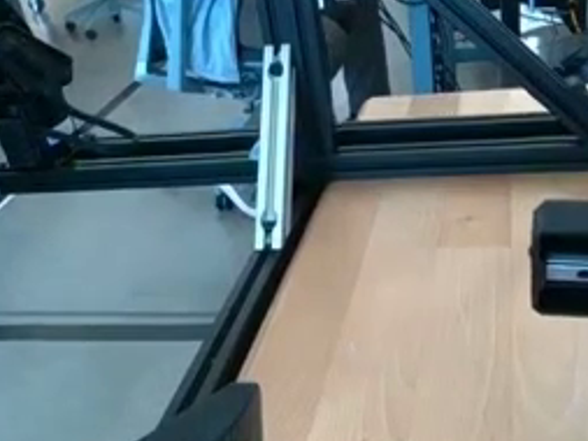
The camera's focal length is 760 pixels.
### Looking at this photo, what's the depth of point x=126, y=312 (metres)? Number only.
2.09

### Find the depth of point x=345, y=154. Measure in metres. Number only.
0.60

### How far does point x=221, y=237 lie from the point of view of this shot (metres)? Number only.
2.40

